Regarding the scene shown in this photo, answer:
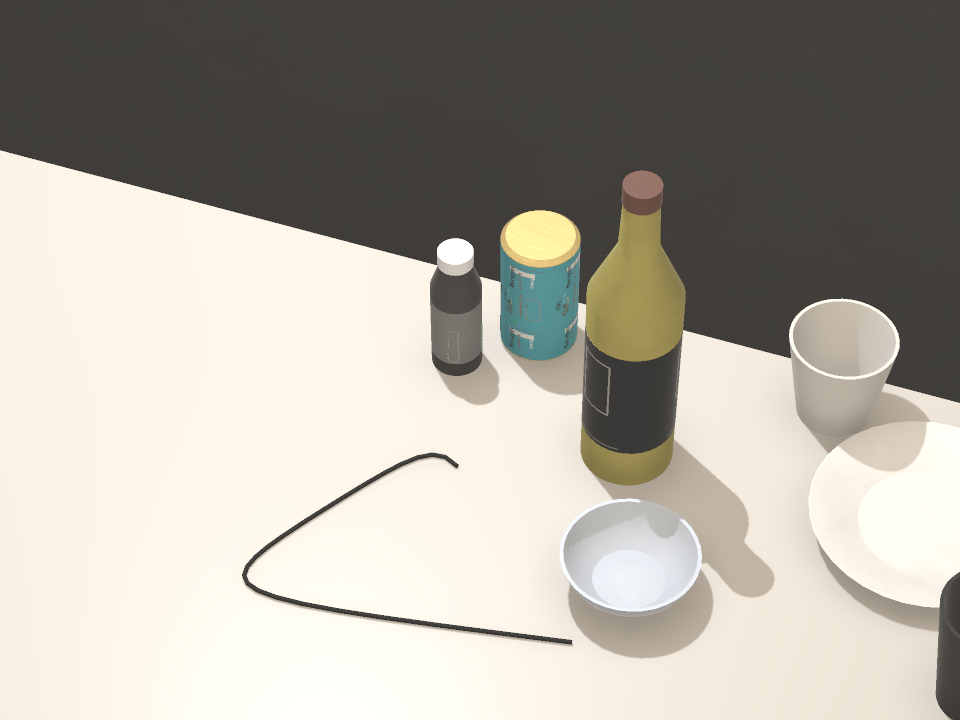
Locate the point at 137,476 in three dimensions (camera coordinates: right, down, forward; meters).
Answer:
(-0.280, 0.095, 2.000)

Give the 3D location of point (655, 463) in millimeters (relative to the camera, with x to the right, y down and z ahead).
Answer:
(142, 84, 1981)

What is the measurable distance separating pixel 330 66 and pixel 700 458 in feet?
2.439

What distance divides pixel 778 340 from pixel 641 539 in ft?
2.316

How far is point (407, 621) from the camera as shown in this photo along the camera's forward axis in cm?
189.7

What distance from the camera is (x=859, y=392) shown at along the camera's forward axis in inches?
77.61

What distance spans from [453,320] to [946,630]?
49.6 cm

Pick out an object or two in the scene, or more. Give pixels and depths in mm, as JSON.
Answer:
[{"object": "can", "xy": [539, 285], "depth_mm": 2010}]

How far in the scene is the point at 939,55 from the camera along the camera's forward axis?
225.6 centimetres

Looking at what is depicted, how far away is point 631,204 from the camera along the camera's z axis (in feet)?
5.879

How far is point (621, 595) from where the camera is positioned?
191.2cm

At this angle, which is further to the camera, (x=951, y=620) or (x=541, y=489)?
(x=541, y=489)

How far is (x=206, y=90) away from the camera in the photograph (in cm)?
264.2

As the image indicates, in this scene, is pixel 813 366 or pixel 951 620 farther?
pixel 813 366

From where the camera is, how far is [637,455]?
1964 mm

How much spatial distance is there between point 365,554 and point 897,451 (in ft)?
1.452

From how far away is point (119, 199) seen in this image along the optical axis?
7.279 feet
